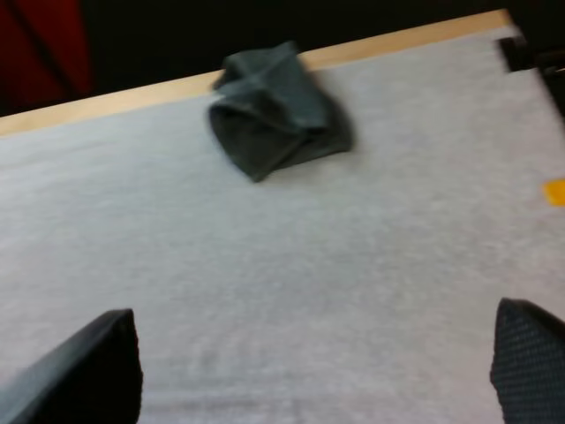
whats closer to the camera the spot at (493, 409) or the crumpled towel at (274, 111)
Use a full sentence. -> The nearer to the camera, of the spot at (493, 409) and the crumpled towel at (274, 111), is the spot at (493, 409).
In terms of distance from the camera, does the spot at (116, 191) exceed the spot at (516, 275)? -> yes
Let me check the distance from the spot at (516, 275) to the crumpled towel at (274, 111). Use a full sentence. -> The crumpled towel at (274, 111) lies at a distance from the spot at (516, 275) of about 313 mm.
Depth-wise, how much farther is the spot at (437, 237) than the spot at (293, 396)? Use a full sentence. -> The depth offset of the spot at (437, 237) relative to the spot at (293, 396) is 66 mm.
